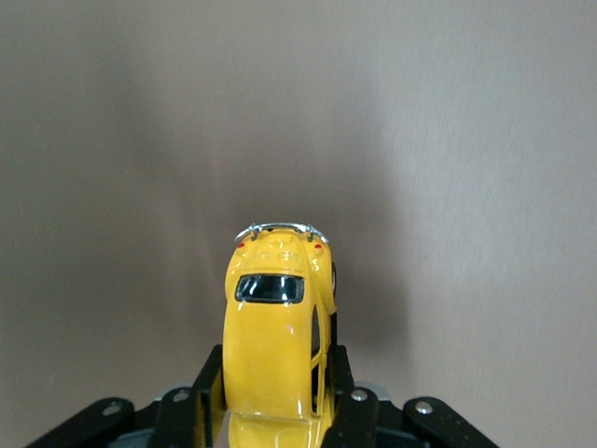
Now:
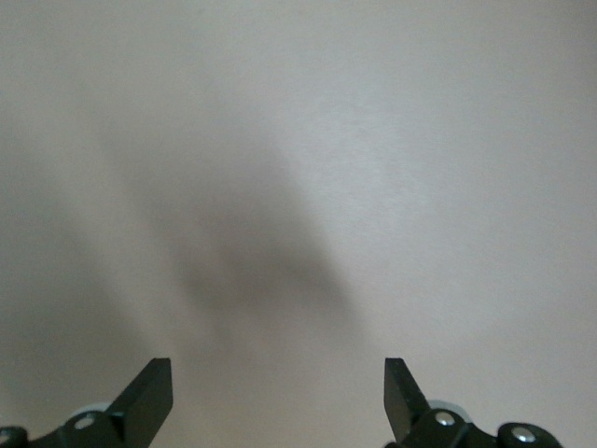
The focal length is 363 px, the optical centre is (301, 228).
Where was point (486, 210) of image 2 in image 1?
out of view
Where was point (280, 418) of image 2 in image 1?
[362, 272]
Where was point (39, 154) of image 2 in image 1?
out of view
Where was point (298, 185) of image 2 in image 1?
out of view
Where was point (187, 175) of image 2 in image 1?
out of view
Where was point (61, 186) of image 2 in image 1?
out of view
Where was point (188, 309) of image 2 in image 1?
[286, 36]
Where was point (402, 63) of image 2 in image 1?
out of view
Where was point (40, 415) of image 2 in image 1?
[15, 139]
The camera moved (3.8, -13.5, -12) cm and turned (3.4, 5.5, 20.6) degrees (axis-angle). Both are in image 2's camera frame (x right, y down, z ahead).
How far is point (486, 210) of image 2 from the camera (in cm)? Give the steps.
Match in image 1: out of view, so can't triangulate
Depth ≈ 27.7 cm
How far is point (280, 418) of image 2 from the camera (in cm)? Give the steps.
Match in image 1: (362, 272)
Lens distortion: small
Corrected for the turn = (362, 272) rotated by (-3.4, -5.5, -20.6) degrees = (343, 275)
Shift in y = 275 - 418 = -143 px
Pixels from centre = 275 - 228 = 47 px
Depth = (focal length × move down - pixels from centre × move ahead) / shift = (363 × (-13.5) - 47 × (-12)) / (-143) = (-4900.5 - (-564)) / (-143) = -4336.5 / (-143) = 30.3 cm
